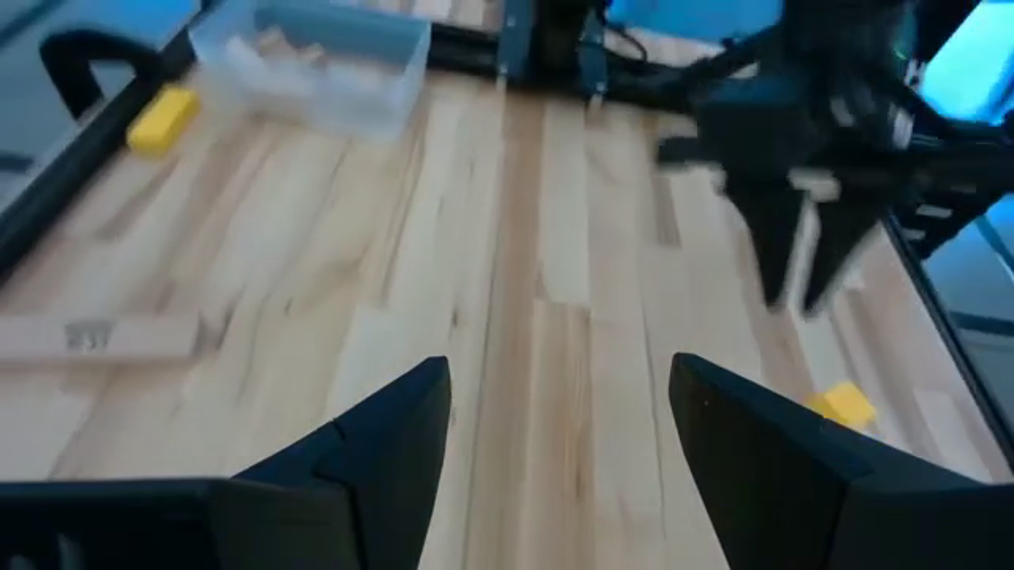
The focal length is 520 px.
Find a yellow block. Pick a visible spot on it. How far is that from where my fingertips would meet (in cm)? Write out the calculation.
Where the fingertips would meet: at (559, 380), depth ≈ 11.0 cm
Yellow block: at (156, 129), depth ≈ 42.8 cm
Ahead = object depth - fingertip depth = 42.8 - 11.0 = 31.8 cm
Right of the fingertips ≈ -31.0 cm
Down from the fingertips ≈ -15.5 cm
Total distance = √(ahead² + right² + down²) = √(31.8² + (-31.0)² + (-15.5)²) = 47.0 cm
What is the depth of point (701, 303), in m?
0.426
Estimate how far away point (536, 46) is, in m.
0.565
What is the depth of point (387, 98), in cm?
45.5
